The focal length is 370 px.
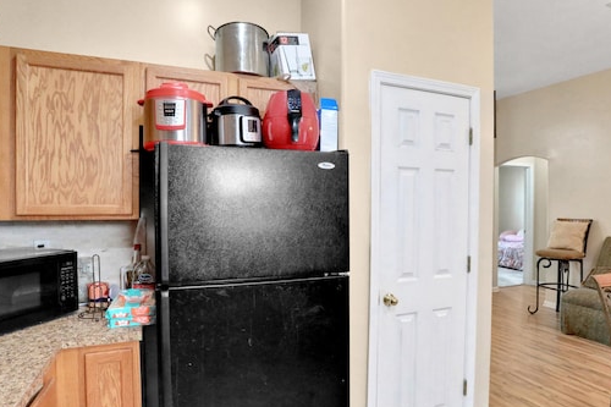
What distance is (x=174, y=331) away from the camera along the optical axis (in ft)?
4.74

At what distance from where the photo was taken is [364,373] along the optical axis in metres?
2.00

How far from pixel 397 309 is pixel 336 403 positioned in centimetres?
61

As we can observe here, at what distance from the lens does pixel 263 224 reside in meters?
1.57

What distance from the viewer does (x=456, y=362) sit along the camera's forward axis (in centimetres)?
224

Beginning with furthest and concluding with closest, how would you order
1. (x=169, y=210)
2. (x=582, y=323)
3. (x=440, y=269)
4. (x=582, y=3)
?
(x=582, y=323), (x=582, y=3), (x=440, y=269), (x=169, y=210)

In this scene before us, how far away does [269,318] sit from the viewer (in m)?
1.57

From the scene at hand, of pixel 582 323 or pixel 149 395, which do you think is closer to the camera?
pixel 149 395

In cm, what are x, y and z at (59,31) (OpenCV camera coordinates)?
(-133, -93, 204)

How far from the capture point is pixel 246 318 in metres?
1.53

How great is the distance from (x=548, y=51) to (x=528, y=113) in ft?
5.52

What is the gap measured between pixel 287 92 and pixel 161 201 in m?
0.74

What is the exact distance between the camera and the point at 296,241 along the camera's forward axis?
5.32 ft

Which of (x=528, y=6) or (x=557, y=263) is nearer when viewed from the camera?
(x=528, y=6)

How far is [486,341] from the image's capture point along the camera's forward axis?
2325 mm

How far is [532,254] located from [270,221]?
20.2ft

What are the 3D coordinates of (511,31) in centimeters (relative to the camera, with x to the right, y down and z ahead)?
(196, -164, 347)

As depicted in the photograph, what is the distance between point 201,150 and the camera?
1481 millimetres

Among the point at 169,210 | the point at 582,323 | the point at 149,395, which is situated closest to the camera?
the point at 169,210

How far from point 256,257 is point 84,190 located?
3.19 feet

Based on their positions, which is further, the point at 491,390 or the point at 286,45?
the point at 491,390

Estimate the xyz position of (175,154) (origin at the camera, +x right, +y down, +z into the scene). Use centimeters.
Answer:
(-50, -19, 145)

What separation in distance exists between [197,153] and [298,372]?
3.31 ft
